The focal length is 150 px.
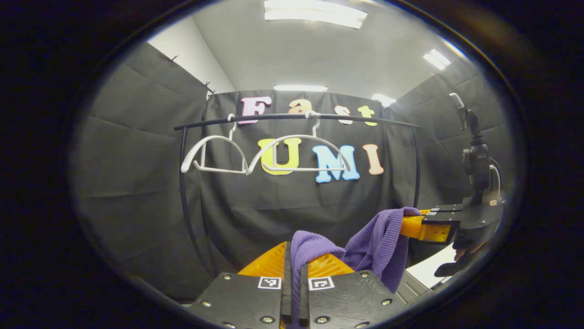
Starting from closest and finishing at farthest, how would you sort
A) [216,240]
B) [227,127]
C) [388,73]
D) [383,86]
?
[216,240] → [227,127] → [388,73] → [383,86]

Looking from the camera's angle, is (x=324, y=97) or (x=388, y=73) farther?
(x=388, y=73)

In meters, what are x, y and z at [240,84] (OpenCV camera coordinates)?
(-1.054, -1.893, 2.423)

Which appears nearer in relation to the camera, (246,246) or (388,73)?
(246,246)

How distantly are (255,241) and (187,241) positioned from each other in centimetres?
52.2

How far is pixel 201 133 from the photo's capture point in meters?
1.050

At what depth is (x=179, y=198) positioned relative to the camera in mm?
785

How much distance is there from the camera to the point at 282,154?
3.527ft

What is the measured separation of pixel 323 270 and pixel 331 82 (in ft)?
9.725

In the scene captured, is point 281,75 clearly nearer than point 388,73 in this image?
No

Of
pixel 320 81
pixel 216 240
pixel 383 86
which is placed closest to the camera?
pixel 216 240

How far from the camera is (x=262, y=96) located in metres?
1.190

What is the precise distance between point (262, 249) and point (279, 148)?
861 millimetres

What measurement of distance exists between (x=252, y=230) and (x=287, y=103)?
1.200 meters

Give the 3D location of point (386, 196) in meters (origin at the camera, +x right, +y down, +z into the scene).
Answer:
(0.703, 0.259, 0.896)

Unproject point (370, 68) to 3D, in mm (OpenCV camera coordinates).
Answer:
(1235, -1732, 1551)

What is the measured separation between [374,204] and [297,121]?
968 millimetres

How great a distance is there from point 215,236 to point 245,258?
0.298 m

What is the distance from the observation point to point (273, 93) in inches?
47.52

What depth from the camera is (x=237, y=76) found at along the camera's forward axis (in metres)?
2.148

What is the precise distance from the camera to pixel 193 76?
2.795 ft

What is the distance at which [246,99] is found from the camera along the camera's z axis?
1158 mm

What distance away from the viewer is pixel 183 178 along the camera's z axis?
419 mm
